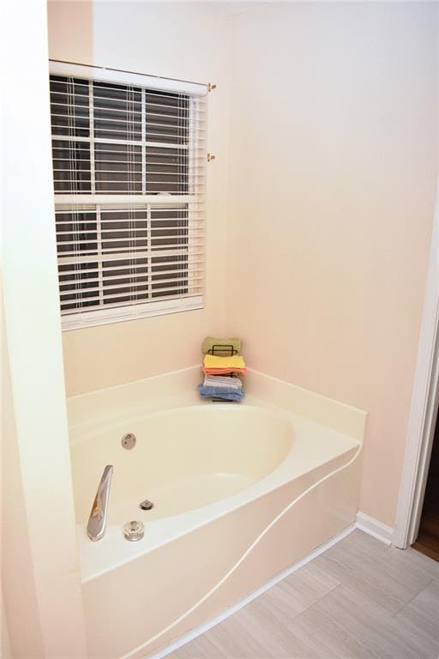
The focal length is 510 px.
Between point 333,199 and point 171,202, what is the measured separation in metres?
0.87

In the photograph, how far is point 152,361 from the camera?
9.46 feet

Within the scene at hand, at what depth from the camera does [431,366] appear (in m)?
2.24

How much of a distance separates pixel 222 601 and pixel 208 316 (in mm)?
1581

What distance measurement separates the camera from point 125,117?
8.34 feet

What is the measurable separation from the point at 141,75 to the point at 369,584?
258 centimetres

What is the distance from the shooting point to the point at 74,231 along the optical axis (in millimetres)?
2465

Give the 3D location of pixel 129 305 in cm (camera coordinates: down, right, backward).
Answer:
(-13, -48, -274)

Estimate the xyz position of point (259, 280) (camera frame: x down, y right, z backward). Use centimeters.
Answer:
(-28, 23, -292)

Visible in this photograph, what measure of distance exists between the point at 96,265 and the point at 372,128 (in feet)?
4.79

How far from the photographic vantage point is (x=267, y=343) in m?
2.96

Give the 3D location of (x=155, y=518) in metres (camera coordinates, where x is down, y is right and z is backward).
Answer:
(0.92, -0.31, -2.49)

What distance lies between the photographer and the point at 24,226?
3.97 feet

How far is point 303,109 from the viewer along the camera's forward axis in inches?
100.0

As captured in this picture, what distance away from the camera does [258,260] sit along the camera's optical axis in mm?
2906

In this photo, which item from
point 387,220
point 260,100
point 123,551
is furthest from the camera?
point 260,100

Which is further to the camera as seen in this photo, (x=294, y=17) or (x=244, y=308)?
(x=244, y=308)

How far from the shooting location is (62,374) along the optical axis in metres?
1.33

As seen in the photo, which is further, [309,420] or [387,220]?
[309,420]

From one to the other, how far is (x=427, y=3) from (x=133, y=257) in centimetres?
171

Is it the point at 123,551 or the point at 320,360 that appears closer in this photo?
the point at 123,551

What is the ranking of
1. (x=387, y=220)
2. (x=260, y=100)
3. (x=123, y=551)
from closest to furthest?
1. (x=123, y=551)
2. (x=387, y=220)
3. (x=260, y=100)

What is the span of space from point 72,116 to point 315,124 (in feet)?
3.81
